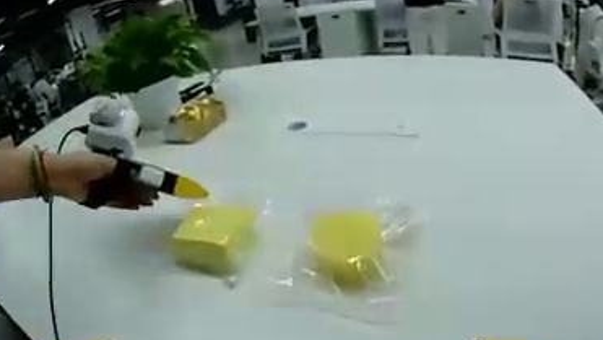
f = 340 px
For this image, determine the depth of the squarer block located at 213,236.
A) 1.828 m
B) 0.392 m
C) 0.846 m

B

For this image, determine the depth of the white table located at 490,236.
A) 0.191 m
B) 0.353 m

B

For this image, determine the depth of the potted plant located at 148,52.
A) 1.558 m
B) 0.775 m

B

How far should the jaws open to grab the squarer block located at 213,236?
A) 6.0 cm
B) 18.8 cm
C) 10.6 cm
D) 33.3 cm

C

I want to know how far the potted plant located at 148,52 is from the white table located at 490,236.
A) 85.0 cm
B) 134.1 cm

A

